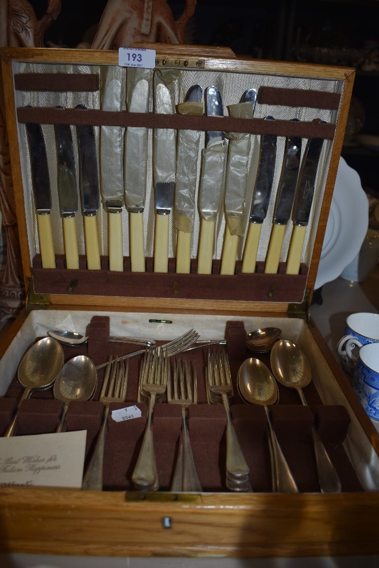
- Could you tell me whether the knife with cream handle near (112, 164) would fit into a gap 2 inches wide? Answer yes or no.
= yes
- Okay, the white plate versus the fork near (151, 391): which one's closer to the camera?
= fork
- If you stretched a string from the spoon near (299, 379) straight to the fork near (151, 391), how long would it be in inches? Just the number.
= 6.5
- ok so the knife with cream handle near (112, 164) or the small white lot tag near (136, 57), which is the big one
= knife with cream handle
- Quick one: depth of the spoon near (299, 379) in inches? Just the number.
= 23.3
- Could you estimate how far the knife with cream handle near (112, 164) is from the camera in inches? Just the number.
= 22.9
